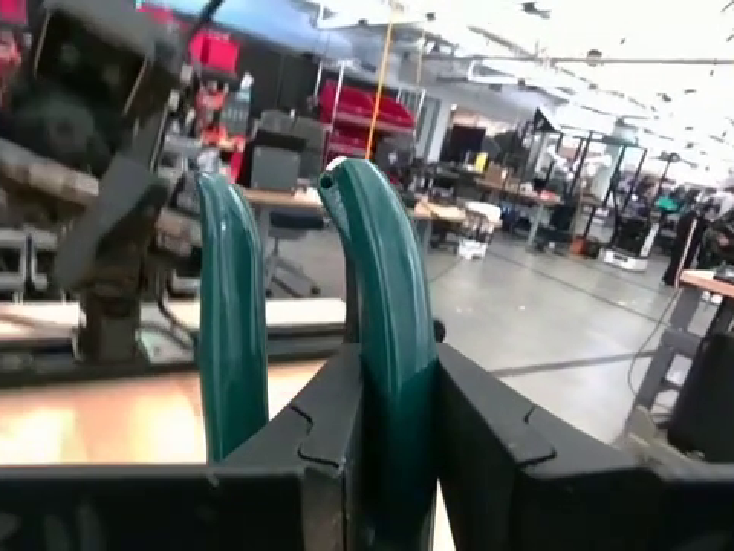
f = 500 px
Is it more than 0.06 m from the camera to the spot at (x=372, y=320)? yep
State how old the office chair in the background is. Can't tell from the photo
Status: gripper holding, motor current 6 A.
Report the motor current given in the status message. 6 A
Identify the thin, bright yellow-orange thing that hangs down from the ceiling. It looks like a hanging cord or cable.
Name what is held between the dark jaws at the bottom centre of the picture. A glossy, dark green curved object, like a handle
